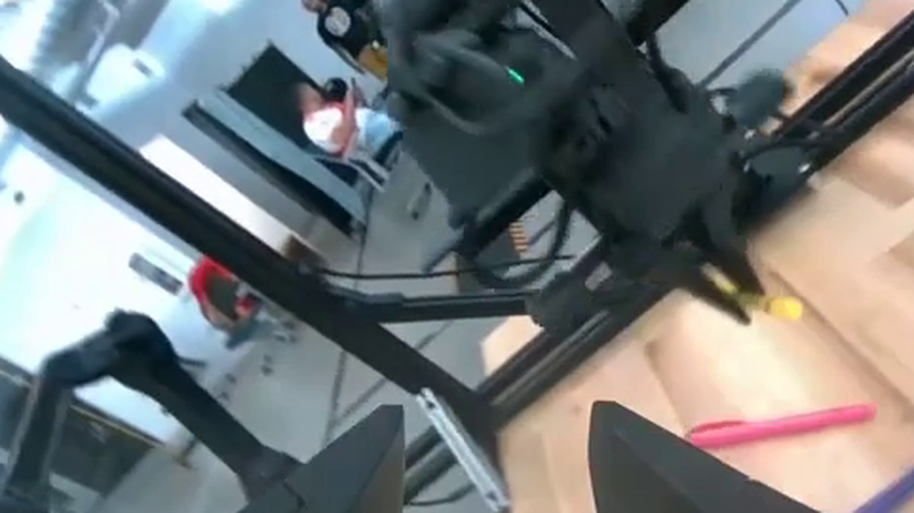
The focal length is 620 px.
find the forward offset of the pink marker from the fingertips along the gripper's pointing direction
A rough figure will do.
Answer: 0.32m
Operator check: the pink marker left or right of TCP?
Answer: Right
